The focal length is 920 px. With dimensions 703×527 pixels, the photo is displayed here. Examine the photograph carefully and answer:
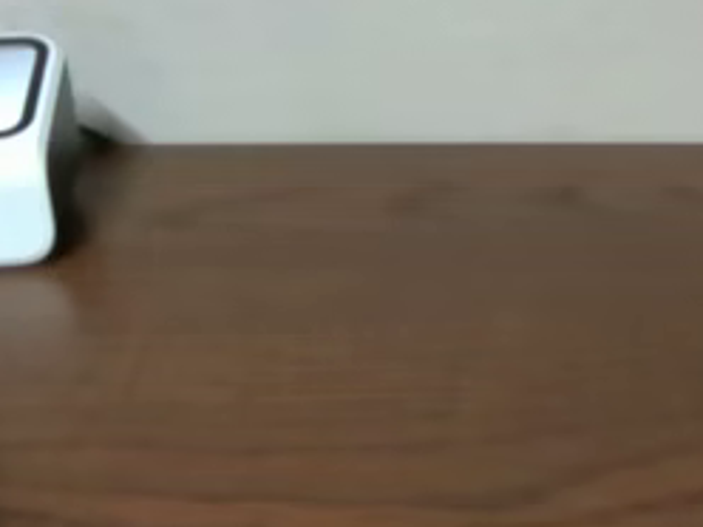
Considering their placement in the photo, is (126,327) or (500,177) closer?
(126,327)

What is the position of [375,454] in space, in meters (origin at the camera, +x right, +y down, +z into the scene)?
(0.010, 0.073, 0.351)

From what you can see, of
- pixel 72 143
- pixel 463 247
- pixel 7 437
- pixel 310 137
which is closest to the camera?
pixel 7 437

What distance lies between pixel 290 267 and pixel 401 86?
172 millimetres

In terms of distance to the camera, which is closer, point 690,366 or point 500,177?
point 690,366

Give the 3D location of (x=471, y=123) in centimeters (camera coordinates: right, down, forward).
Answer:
(8.0, -9.1, 59.8)

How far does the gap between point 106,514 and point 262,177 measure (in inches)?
10.97

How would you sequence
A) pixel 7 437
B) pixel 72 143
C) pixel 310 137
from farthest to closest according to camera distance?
pixel 310 137 > pixel 72 143 > pixel 7 437

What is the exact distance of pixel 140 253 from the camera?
49.7cm

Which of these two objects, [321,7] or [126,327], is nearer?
[126,327]

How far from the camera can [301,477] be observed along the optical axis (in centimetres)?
34.3

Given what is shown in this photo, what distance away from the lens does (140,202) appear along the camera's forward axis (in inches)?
21.70

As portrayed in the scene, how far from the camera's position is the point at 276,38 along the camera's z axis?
581 mm

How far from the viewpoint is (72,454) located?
36.3 centimetres

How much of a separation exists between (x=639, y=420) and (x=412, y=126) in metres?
0.30

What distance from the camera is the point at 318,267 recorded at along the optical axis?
1.562 feet

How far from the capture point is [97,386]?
398mm

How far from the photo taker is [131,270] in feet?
1.58

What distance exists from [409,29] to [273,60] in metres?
0.09

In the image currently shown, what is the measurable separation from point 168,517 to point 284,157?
1.012ft

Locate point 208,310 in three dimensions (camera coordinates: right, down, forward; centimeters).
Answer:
(-6.6, 2.2, 44.7)

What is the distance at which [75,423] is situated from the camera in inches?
14.91

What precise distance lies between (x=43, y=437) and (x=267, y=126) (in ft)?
0.96
